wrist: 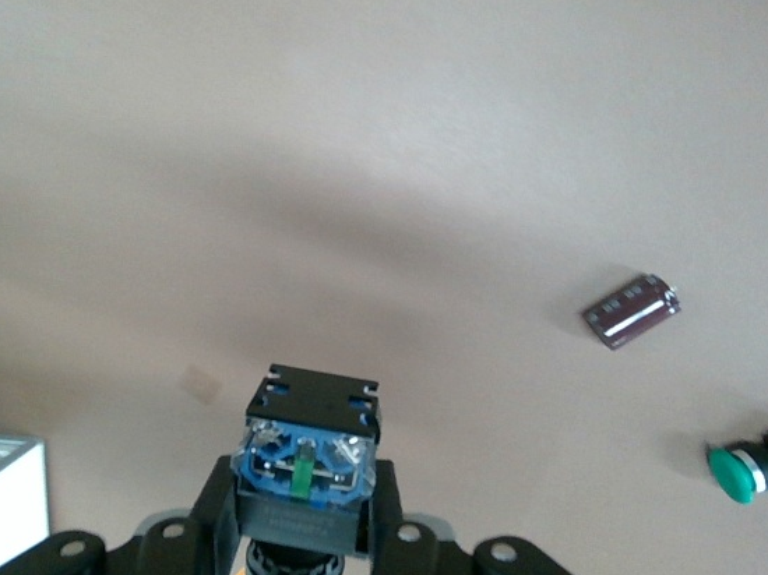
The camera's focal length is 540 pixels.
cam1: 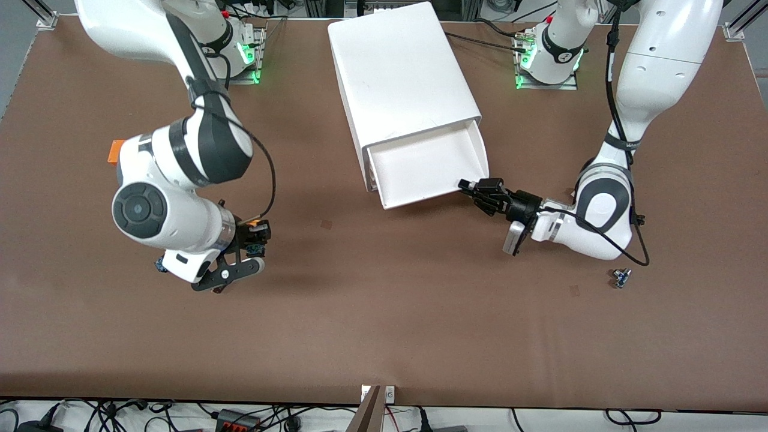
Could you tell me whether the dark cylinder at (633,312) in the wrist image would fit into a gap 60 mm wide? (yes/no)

yes

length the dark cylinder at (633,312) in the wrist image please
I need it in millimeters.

I make the dark cylinder at (633,312) in the wrist image about 55 mm.

